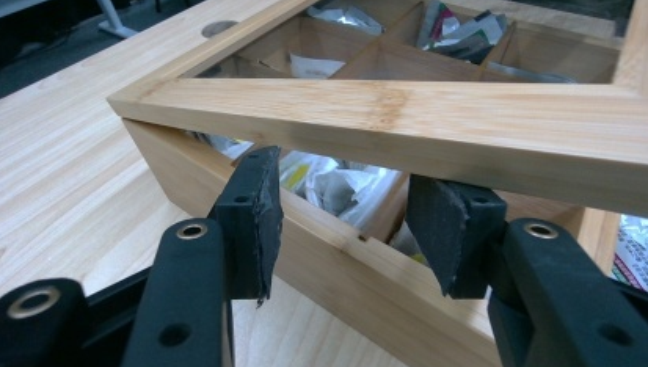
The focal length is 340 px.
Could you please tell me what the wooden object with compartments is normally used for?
Storing and sorting small items
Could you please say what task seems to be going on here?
Opening or closing a box lid
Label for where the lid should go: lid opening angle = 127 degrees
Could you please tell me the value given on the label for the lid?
127 degrees
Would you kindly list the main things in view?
Gripper fingers, wooden box, lid, packets, table
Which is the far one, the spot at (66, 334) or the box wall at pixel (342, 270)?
The box wall at pixel (342, 270).
